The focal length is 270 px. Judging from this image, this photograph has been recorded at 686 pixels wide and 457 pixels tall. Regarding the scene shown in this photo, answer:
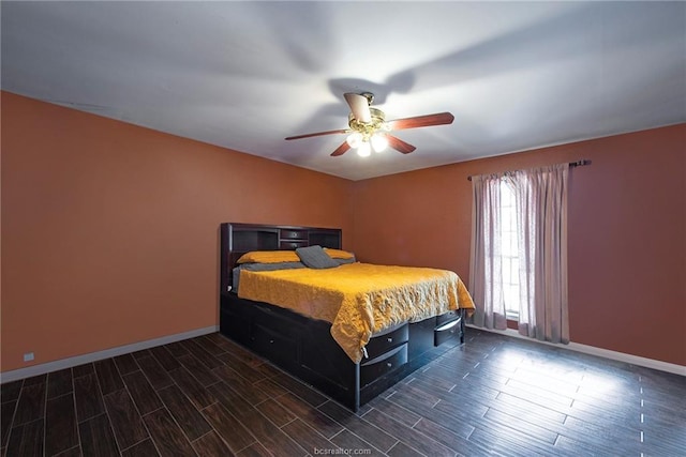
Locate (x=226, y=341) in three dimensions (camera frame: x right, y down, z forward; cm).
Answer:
(-142, 138, 329)

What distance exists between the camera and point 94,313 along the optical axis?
271 centimetres

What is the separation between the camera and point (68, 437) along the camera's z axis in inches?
68.1

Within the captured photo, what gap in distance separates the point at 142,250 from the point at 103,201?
62cm

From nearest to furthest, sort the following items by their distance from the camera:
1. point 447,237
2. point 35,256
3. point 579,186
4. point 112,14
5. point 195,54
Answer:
1. point 112,14
2. point 195,54
3. point 35,256
4. point 579,186
5. point 447,237

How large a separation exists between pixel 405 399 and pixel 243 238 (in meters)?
2.86

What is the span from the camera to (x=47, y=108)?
248 centimetres

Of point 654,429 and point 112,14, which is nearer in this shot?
point 112,14

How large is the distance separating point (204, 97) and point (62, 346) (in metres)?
2.68

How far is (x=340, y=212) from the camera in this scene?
17.8 feet

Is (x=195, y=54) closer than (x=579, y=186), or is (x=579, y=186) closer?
(x=195, y=54)

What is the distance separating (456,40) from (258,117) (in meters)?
1.88

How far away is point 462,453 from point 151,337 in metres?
3.22

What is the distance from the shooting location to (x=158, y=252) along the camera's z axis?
312 cm

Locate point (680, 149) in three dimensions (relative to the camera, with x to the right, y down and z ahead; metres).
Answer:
(3.36, -0.79, 2.69)

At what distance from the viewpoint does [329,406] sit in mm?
2098

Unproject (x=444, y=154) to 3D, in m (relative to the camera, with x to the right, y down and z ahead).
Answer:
(1.45, -1.06, 3.87)

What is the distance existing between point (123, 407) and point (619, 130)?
5.27 meters

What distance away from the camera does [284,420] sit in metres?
1.94

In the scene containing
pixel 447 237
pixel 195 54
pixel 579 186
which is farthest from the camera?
pixel 447 237

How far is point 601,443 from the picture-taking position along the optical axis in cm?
174

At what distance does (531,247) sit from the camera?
346 centimetres

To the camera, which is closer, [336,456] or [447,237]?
[336,456]
